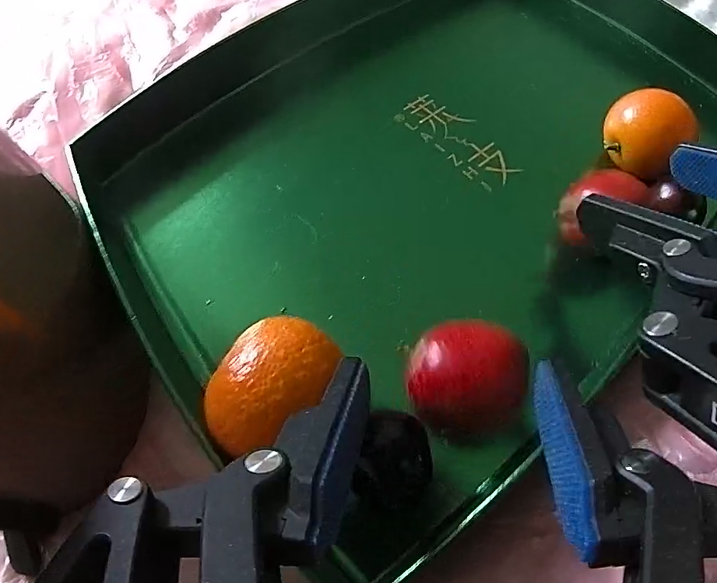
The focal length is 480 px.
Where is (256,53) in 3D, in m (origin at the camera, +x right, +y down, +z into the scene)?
(-0.057, -0.120, 0.222)

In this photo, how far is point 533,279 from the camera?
0.16m

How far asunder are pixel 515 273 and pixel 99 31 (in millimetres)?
309

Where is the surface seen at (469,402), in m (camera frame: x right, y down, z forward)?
(0.027, 0.028, 0.115)

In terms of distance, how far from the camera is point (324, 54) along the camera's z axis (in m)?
0.23

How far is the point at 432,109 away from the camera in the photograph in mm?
208

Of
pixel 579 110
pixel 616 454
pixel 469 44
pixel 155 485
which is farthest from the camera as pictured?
pixel 469 44

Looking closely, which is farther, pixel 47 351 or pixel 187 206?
pixel 187 206

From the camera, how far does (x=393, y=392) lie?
0.15 m

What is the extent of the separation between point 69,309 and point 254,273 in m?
0.07

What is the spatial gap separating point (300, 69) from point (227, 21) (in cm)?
6.7

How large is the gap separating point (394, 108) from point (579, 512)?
18.9 cm

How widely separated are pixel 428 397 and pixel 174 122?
0.18 m

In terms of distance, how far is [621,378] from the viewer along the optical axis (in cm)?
13.1

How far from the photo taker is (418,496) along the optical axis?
0.438ft

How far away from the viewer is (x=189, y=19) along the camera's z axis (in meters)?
0.25

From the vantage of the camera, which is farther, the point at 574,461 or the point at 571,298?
the point at 571,298

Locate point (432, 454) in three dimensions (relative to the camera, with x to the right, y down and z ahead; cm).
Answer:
(2.1, 5.1, 14.1)

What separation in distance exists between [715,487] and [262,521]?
0.08 m

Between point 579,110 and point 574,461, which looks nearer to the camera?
point 574,461

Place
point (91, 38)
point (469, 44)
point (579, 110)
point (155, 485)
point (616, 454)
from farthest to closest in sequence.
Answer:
point (91, 38), point (469, 44), point (579, 110), point (155, 485), point (616, 454)

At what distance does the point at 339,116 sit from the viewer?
213mm

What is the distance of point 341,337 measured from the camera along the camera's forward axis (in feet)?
0.54
